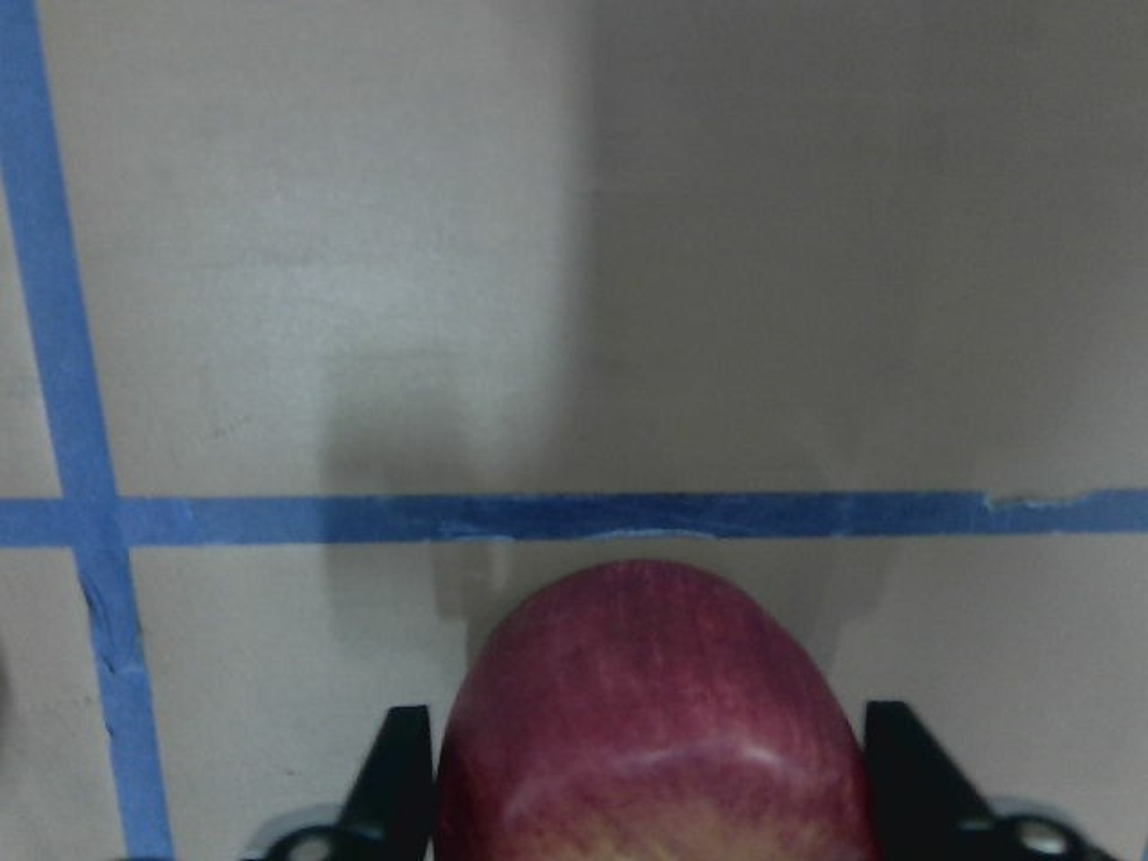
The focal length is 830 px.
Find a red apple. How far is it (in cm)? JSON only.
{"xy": [639, 718], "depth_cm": 12.6}
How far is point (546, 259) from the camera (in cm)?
14.8
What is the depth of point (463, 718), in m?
0.141
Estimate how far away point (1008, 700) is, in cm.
18.7
